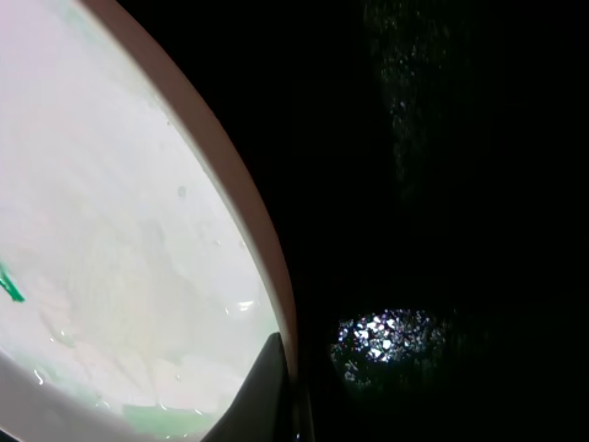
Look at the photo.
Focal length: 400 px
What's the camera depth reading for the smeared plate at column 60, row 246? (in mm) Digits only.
113
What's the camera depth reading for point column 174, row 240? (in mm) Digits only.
92
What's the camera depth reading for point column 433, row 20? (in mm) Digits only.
71
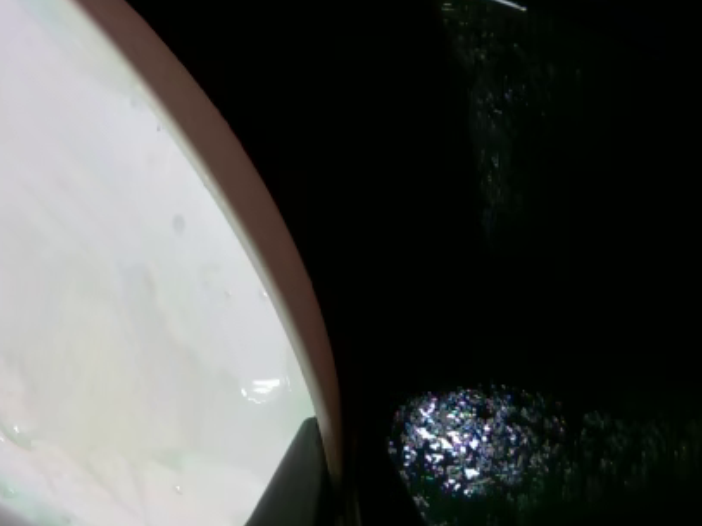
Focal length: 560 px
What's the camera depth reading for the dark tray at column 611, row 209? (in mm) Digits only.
81
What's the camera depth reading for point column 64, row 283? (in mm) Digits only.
105
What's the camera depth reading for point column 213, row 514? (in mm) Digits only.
116
